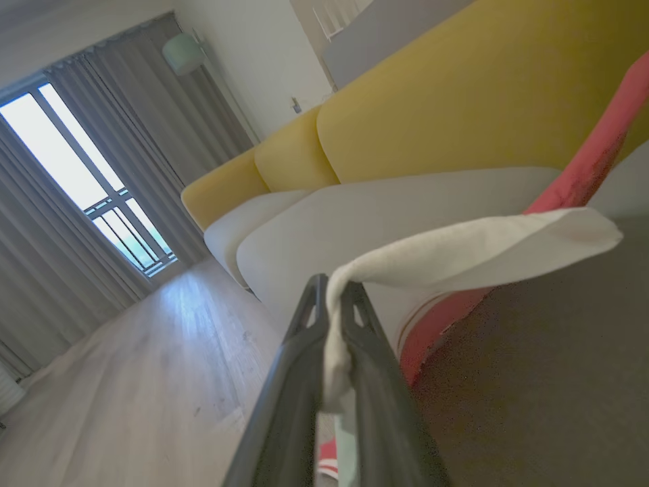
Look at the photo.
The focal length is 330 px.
the spot at pixel (133, 332) camera range (metres) ... 2.3
Euclidean distance the spot at pixel (278, 98) to the spot at pixel (230, 104) (metres) ... 1.2
est. distance the spot at pixel (510, 142) to the spot at pixel (133, 332) (metres) ... 2.5
point-to-point distance the spot at pixel (382, 105)–the spot at pixel (286, 182) (metres) ... 1.2
the spot at pixel (278, 98) camera range (metres) ... 2.3
foreground pick, the spot at pixel (286, 182) vs the spot at pixel (19, 176) ... spot at pixel (286, 182)
greater camera distance (the spot at pixel (510, 142), the spot at pixel (382, 105)) ... spot at pixel (382, 105)
